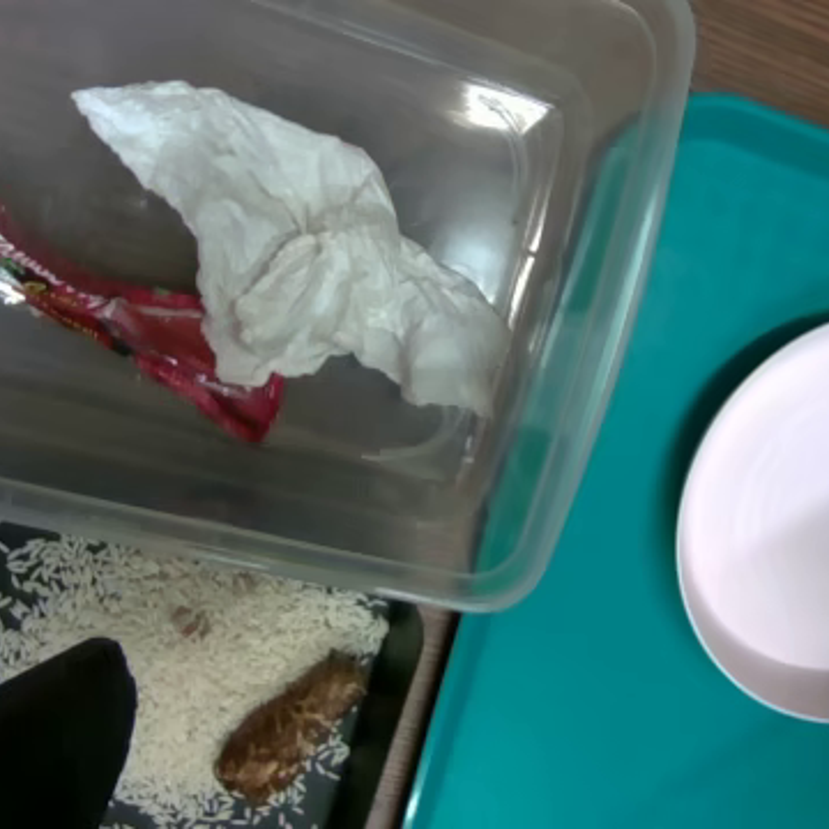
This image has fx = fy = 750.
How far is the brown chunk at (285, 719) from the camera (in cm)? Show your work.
Real size ≈ 2.7 cm
Opposite edges: (266, 703), (317, 745)
Size in the image = √((317 − 266)² + (745 − 703)²) = 66 px
Distance from the camera = focal length × real size ÷ size in the image = 750 × 2.7 ÷ 66 = 30.7 cm
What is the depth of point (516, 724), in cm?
33.9
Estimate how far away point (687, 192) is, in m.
0.312
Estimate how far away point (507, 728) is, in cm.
33.9
